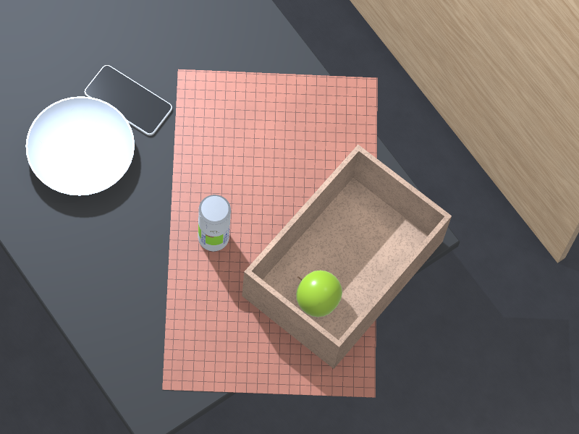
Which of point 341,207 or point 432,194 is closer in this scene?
point 341,207

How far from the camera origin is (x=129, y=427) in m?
3.17

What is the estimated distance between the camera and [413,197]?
3.23 m

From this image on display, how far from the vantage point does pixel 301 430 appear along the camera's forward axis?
3.82m

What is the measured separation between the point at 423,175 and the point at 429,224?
0.77m

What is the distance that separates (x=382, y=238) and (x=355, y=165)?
0.13 m

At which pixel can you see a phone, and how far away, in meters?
(129,99), 3.377 meters

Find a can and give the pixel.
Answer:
[213, 222]

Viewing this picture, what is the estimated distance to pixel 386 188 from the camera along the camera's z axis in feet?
10.77

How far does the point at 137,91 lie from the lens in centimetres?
338.3

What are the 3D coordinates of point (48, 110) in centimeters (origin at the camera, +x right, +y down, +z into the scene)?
(-41.6, -18.5, 333.2)

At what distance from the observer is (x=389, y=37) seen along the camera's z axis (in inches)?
161.67

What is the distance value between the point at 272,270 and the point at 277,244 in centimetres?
10.2

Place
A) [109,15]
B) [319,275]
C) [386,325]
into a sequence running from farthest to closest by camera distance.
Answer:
[386,325] > [109,15] > [319,275]

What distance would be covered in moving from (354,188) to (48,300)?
560 mm

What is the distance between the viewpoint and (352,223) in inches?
130.58

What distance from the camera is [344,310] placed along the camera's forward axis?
3258 mm

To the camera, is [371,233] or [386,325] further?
[386,325]

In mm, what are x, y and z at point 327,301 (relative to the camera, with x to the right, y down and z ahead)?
(63, 141, 3191)
